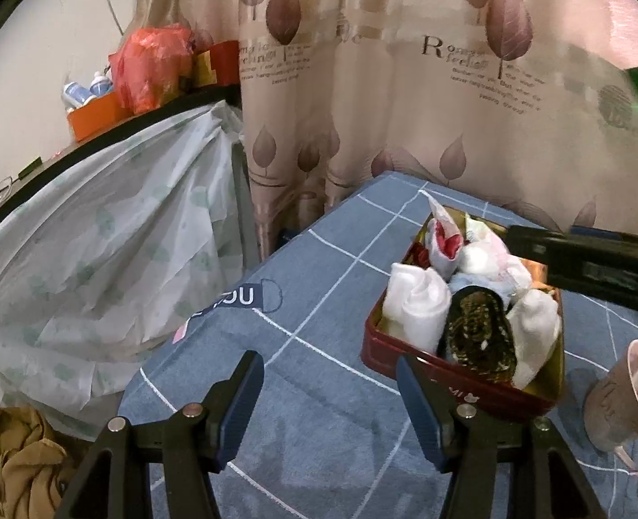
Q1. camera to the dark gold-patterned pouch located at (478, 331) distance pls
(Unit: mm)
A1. 160mm

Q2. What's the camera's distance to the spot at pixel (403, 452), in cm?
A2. 15.7cm

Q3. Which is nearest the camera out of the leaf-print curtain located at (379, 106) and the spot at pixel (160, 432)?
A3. the spot at pixel (160, 432)

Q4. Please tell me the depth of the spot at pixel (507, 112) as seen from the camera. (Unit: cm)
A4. 32.3cm

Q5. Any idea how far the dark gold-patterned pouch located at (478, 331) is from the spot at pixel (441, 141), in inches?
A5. 15.9in

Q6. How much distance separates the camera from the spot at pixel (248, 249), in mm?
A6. 796mm

